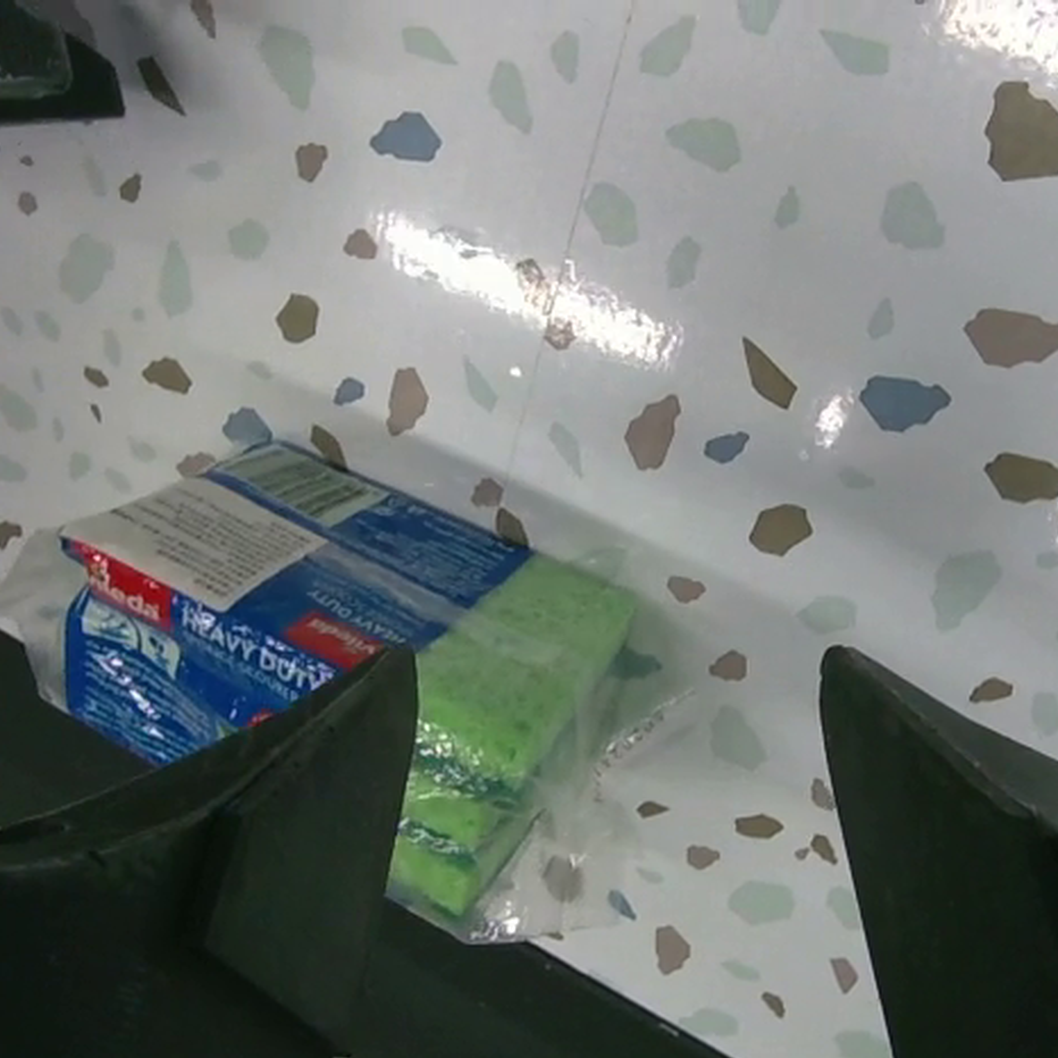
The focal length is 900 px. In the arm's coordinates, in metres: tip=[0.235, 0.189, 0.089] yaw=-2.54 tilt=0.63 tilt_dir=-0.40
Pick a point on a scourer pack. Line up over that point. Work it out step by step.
Scourer pack: pixel (210, 600)
Spot straight below the gripper: (742, 521)
Gap right in the image ≈ -0.100 m
Gap up in the image ≈ -0.008 m
Image right, in the arm's axes = (cos(yaw), sin(yaw)) = (cos(-2.54), sin(-2.54)) = (-0.824, -0.566)
Image up, in the arm's axes = (-sin(yaw), cos(yaw)) = (0.566, -0.824)
Move = gap right × image right + gap up × image up = -0.100 × (-0.824, -0.566) + (-0.008) × (0.566, -0.824) = (0.078, 0.063) m
Target = tip + move = (0.235, 0.189) + (0.078, 0.063) = (0.313, 0.252) m
Distance to move = √(0.078² + 0.063²) = 0.100 m
Lined up before the move (within 0.02 m)? 0.100 ≥ 0.02, so no
